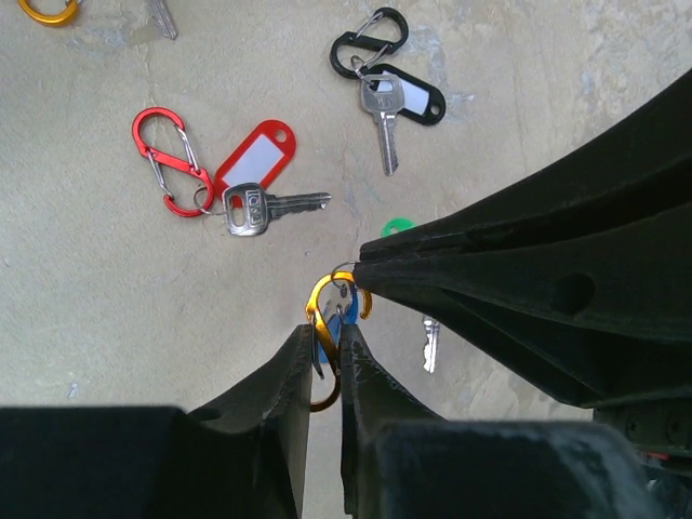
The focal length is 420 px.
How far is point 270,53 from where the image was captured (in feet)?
0.68

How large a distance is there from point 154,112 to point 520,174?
0.673 feet

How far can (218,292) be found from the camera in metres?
0.20

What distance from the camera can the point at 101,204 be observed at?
180 millimetres

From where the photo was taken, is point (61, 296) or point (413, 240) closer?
point (413, 240)

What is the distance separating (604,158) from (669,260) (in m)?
0.03

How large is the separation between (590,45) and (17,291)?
354 mm

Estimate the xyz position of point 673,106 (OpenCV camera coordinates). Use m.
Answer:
(0.055, -0.027, 0.071)

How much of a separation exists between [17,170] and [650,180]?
214mm

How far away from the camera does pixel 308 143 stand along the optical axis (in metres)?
0.21

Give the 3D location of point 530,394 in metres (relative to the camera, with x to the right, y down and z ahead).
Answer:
(0.110, 0.081, 0.257)

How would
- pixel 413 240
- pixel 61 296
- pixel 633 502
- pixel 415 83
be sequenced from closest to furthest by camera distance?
1. pixel 633 502
2. pixel 413 240
3. pixel 61 296
4. pixel 415 83

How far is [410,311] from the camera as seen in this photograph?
0.755ft

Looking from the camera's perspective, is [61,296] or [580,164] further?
[61,296]

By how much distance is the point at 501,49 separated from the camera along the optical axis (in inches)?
10.03

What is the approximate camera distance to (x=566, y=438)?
32mm

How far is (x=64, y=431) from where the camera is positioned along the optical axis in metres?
0.03

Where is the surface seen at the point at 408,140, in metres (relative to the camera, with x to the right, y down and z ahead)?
(0.031, -0.068, 0.232)

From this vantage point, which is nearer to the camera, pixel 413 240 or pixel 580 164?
pixel 580 164

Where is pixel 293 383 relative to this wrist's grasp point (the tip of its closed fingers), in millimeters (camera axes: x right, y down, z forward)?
(-5, 2, -56)

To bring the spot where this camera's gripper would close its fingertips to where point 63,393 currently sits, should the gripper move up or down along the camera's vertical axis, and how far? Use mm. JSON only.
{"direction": "down", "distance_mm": 30}

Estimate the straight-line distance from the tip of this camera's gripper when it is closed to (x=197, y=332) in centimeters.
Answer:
7.7

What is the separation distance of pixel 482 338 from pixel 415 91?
0.16 meters

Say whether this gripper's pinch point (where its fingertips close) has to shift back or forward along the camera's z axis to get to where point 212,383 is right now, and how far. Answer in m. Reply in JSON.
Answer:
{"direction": "forward", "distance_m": 0.047}

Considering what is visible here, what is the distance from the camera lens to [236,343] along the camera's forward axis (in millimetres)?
199

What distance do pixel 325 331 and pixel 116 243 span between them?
0.11 meters

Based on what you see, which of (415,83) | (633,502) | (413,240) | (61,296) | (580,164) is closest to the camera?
(633,502)
